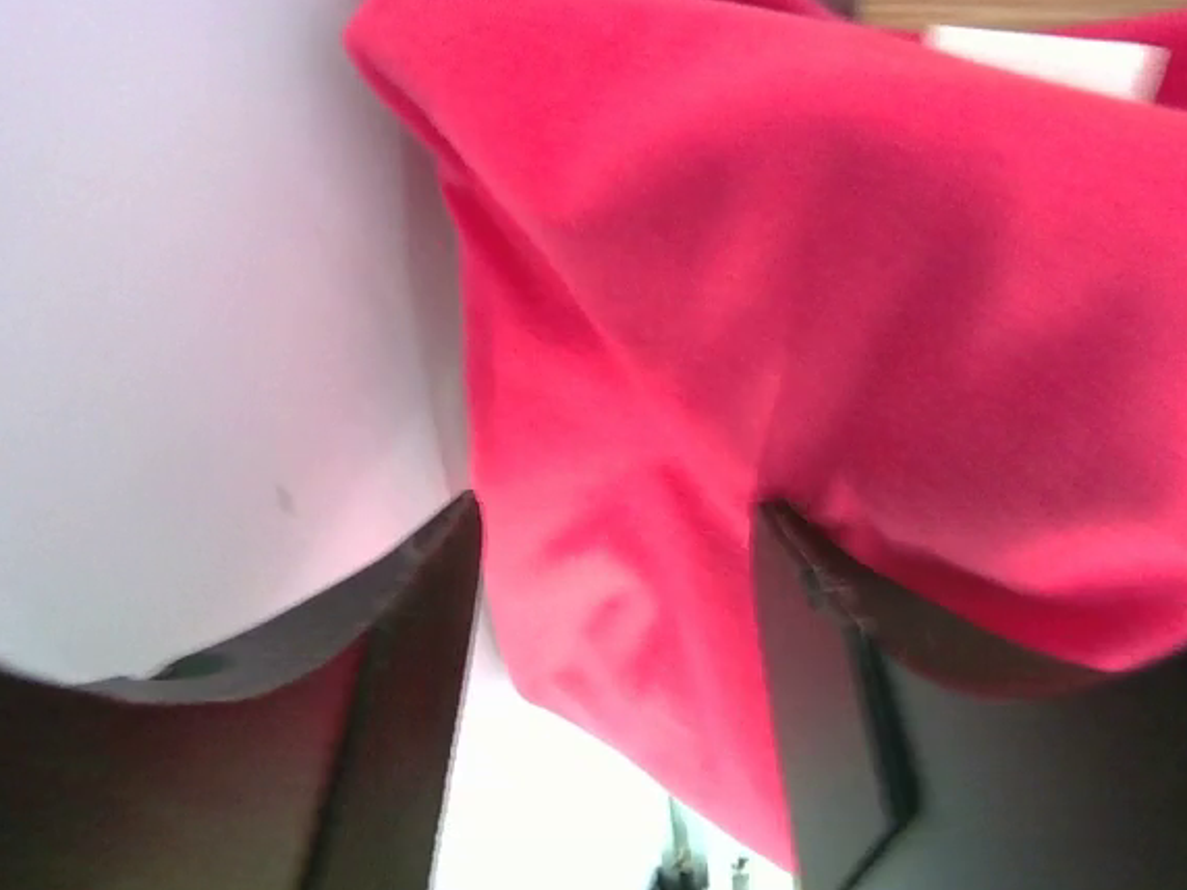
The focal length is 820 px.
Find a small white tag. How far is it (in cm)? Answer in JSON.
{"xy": [1119, 69], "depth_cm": 8.7}
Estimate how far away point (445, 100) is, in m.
0.115
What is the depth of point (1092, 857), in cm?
4.9
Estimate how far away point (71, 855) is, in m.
0.044
